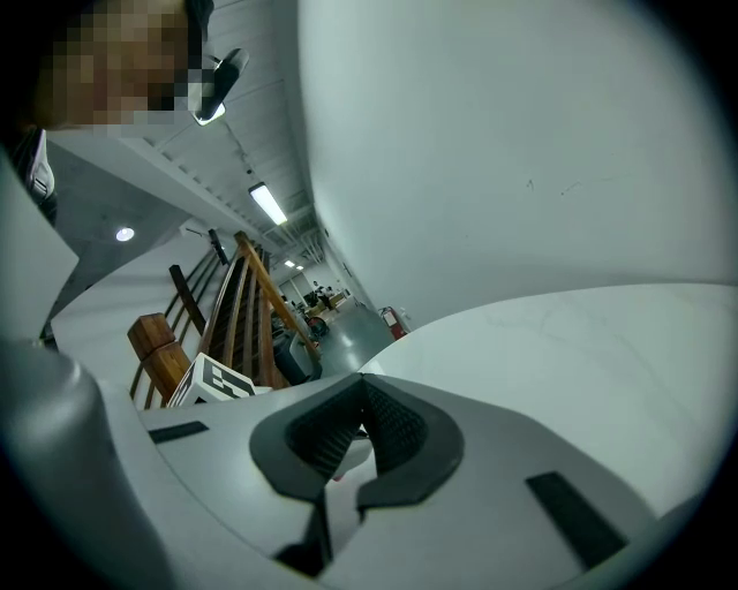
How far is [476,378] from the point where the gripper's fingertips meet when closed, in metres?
0.229

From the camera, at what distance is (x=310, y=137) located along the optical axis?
106.8 centimetres

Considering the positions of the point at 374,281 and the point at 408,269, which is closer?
the point at 408,269

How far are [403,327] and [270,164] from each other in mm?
2454

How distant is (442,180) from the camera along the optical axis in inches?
17.21

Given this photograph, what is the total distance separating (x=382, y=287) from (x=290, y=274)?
134.23 inches

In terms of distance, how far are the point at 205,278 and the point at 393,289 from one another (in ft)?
12.622

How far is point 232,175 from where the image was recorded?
141.4 cm

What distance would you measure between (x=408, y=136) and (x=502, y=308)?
0.551m

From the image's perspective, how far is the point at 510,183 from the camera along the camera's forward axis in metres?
0.276

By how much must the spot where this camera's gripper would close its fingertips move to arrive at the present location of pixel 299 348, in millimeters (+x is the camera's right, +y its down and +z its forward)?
(-847, 656, 1910)

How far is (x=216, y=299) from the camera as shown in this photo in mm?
1111

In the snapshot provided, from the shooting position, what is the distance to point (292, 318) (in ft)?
8.098

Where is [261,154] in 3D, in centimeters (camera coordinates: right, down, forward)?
(-114.5, -146.2, 140.4)

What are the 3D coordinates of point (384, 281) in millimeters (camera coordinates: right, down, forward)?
(148, -88, 1571)

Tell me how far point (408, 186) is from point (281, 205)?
2.799 metres

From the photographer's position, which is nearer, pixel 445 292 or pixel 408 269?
pixel 445 292

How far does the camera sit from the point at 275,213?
221.3 cm

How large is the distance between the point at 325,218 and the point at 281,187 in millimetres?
829

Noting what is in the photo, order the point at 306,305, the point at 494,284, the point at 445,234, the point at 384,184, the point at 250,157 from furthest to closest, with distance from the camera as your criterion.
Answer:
the point at 306,305 → the point at 250,157 → the point at 384,184 → the point at 445,234 → the point at 494,284

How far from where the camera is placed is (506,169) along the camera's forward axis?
26.3 cm

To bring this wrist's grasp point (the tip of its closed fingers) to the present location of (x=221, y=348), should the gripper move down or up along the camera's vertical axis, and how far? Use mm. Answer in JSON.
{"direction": "down", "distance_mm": 348}

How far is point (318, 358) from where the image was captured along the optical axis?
2.545 meters

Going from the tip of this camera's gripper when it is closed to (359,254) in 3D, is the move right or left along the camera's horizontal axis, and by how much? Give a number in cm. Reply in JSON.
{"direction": "left", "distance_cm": 9.1}

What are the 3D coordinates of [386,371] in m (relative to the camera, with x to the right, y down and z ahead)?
(0.042, 0.181, 0.371)

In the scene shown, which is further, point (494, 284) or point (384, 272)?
point (384, 272)

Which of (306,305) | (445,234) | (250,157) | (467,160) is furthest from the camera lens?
(306,305)
